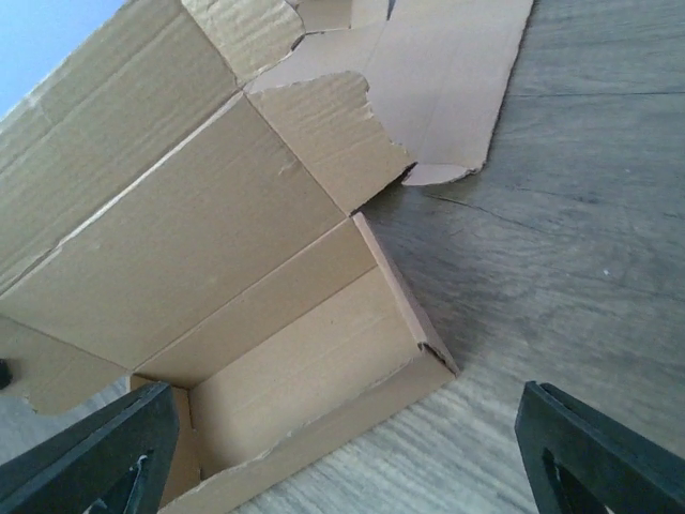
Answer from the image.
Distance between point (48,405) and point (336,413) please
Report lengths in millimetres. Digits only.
184
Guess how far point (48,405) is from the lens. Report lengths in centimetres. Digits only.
25.0
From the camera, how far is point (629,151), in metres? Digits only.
0.226
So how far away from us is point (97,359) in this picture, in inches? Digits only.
9.5
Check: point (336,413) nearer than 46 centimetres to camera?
Yes
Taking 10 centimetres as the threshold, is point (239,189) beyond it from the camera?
Yes
